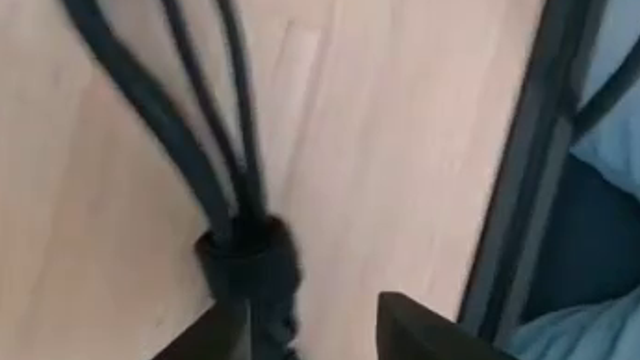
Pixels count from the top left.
Camera distance of the black frame rail near [537, 158]? Round it. Reply in plain English.

The black frame rail near [537, 158] lies at roughly 0.17 m from the camera.

How far into the scene is the spot at pixel [366, 141], counting from the camera? Round it. Reply in plain English.

Seen from the camera, the spot at pixel [366, 141] lies at a depth of 0.16 m.

Find the distance between the spot at pixel [509, 310] and the camera. Round it. Reply in plain English.

Measured from the camera, the spot at pixel [509, 310] is 0.17 m away.

Determine the distance from the spot at pixel [509, 310] to the black frame rail near [537, 158]. Round it. Reply in plain English.

The vector from the spot at pixel [509, 310] to the black frame rail near [537, 158] has a length of 0.04 m.

Quick one: depth of the spot at pixel [19, 154]? Round it. Reply in plain English.

The camera sees the spot at pixel [19, 154] at a depth of 0.12 m.

